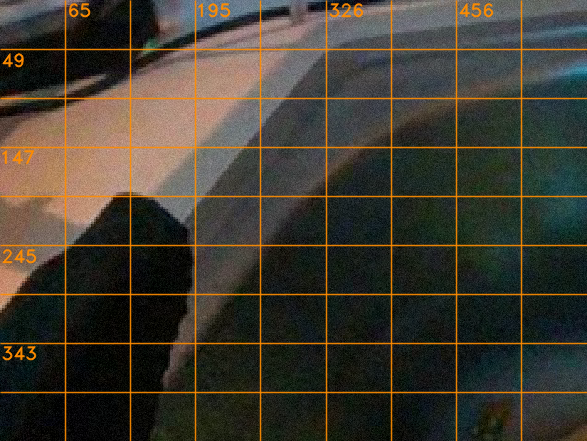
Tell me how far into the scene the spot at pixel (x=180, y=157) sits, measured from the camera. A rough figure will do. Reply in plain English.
Depth: 33 centimeters.
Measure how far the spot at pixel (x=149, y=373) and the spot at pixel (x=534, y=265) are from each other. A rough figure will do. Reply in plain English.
approx 26 centimeters
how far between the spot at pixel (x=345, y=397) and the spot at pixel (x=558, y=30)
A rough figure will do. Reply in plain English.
My estimate is 18 centimeters.
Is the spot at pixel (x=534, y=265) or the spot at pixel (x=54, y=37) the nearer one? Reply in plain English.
That would be the spot at pixel (x=534, y=265).
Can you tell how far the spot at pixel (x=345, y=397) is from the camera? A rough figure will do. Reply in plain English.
About 29 centimeters.
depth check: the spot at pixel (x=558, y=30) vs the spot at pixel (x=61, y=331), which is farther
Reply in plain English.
Farther: the spot at pixel (x=558, y=30)
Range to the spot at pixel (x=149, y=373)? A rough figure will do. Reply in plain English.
The camera is 9 centimeters from the spot at pixel (x=149, y=373).
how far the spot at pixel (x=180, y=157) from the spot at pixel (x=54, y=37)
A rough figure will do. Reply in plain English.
Estimated: 18 centimeters.
